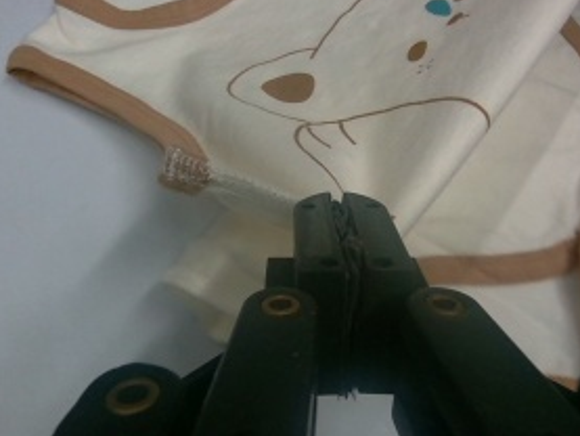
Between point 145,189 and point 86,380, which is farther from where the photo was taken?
point 145,189

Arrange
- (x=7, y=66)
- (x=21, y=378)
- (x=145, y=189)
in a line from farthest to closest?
(x=7, y=66) → (x=145, y=189) → (x=21, y=378)

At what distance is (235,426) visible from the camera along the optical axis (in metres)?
0.05

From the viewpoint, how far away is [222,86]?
0.629 feet

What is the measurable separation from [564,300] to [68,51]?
237 millimetres

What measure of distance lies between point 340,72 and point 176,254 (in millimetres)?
100

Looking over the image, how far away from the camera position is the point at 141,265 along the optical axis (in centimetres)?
17.1

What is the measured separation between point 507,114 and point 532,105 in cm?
1.5

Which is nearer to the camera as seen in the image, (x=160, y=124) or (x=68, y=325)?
(x=68, y=325)

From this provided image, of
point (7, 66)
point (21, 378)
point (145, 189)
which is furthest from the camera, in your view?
point (7, 66)

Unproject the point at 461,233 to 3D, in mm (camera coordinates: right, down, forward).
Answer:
(69, 6, 181)

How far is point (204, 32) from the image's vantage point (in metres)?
0.22

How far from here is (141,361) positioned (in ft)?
0.52

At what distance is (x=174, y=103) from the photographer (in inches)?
7.67

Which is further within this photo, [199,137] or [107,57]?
[107,57]

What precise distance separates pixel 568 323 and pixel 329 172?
0.11m

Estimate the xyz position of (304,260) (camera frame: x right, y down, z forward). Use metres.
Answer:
(0.003, 0.008, 0.082)

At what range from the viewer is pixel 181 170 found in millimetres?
177

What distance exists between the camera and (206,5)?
0.22 m

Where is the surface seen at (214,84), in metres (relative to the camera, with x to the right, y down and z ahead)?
(-0.032, -0.056, 0.193)

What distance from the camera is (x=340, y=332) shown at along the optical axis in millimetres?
80

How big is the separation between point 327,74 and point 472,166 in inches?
2.90

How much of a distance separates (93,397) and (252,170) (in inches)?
4.76
